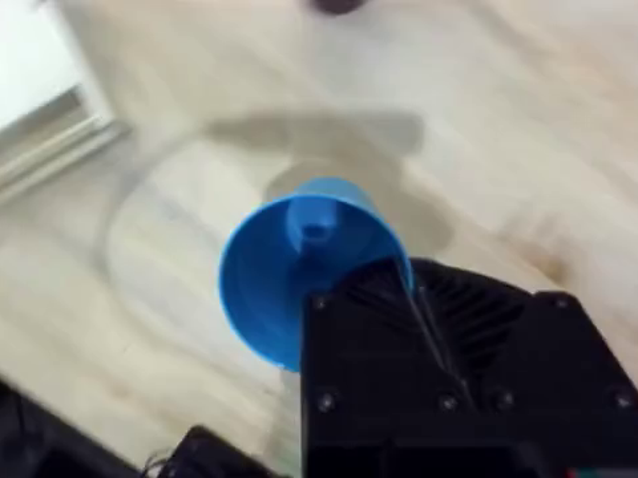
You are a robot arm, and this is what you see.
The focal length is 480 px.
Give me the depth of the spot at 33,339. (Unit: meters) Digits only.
0.418
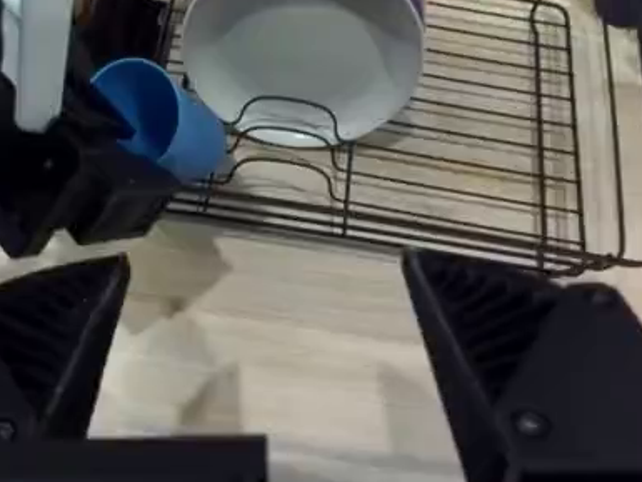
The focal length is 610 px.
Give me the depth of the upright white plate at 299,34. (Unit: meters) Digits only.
0.434
